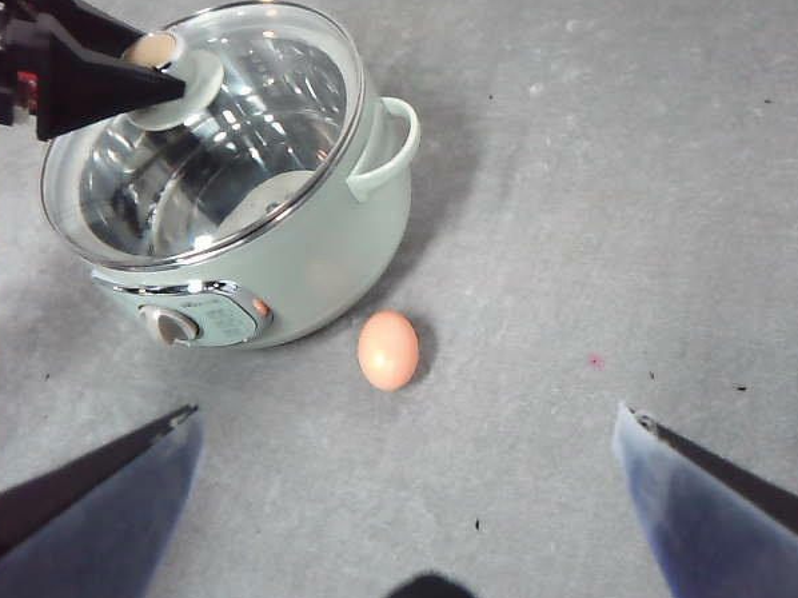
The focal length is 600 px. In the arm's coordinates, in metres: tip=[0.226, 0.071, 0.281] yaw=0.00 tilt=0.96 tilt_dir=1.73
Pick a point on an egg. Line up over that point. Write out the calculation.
Egg: at (387, 351)
Where the gripper would land: (519, 589)
Offset right in the picture ≈ -0.074 m
Offset up in the picture ≈ 0.143 m
Picture right, in the arm's axes = (cos(yaw), sin(yaw)) = (cos(0.00), sin(0.00)) = (1.000, 0.000)
Picture up, in the arm's axes = (-sin(yaw), cos(yaw)) = (0.000, 1.000)
Move = offset right × picture right + offset up × picture up = -0.074 × (1.000, 0.000) + 0.143 × (0.000, 1.000) = (-0.074, 0.143) m
New position = tip + move = (0.226, 0.071) + (-0.074, 0.143) = (0.152, 0.214) m
Length of the move = √((-0.074)² + 0.143²) = 0.161 m
Lined up before the move (within 0.02 m)? 0.161 ≥ 0.02, so no
